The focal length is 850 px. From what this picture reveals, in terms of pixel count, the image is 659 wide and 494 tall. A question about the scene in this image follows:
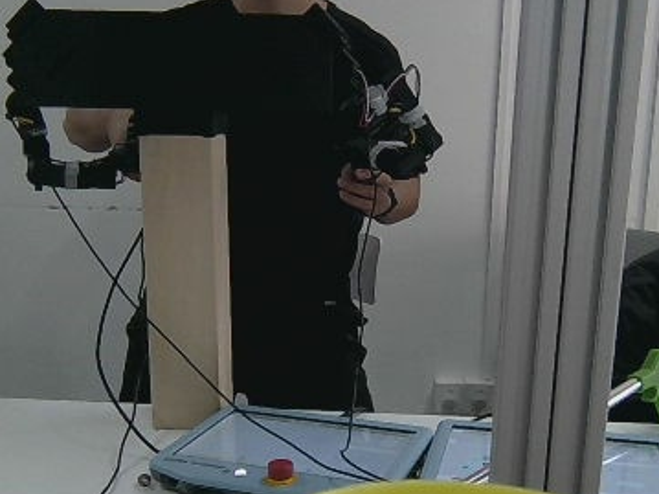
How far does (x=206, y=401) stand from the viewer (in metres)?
1.161

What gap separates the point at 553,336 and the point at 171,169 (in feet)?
2.456

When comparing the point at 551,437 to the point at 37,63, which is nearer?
the point at 551,437

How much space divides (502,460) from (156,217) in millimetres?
746

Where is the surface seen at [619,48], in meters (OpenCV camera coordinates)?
(0.147, -0.101, 0.434)

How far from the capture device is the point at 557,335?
45.9 centimetres

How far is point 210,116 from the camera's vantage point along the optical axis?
1.098 metres

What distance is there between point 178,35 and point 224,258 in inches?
11.47

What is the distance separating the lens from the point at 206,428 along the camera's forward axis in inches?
43.09

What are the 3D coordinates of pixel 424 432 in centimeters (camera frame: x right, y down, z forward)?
(12.2, 23.7, 107.5)

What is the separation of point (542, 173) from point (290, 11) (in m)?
0.944

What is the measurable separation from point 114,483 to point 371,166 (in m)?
0.517

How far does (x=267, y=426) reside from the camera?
1102 millimetres

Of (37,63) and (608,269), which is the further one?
(37,63)

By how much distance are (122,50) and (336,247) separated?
48.5 centimetres

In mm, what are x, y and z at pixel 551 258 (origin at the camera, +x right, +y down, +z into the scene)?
(118, 6, 449)

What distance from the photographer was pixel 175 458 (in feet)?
3.311

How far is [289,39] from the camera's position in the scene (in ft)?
3.535

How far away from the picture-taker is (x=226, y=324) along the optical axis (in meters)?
1.199

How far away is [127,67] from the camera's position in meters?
1.097
